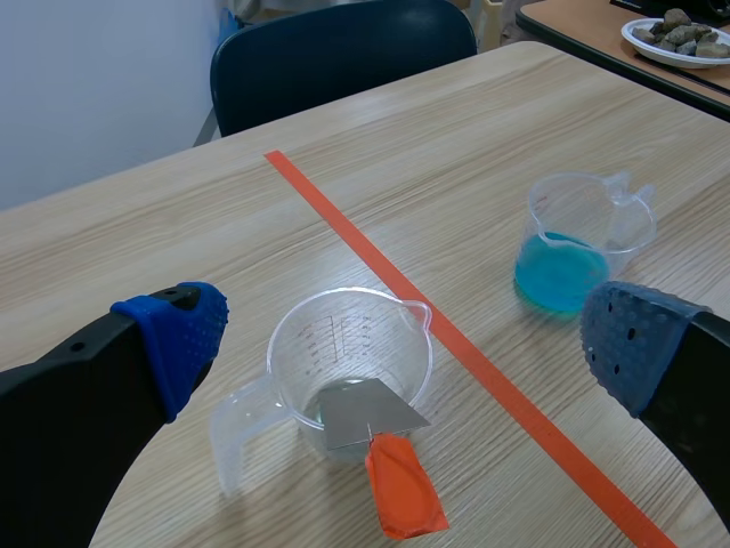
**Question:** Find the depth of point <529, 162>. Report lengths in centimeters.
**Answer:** 52.6 centimeters

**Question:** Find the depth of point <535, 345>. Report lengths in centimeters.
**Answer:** 36.1 centimeters

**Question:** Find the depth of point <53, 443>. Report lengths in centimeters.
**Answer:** 6.7 centimeters

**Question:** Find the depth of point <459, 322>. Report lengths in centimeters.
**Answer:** 37.4 centimeters

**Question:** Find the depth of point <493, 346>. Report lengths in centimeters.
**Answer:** 35.9 centimeters

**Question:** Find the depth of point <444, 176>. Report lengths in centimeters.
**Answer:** 50.7 centimeters

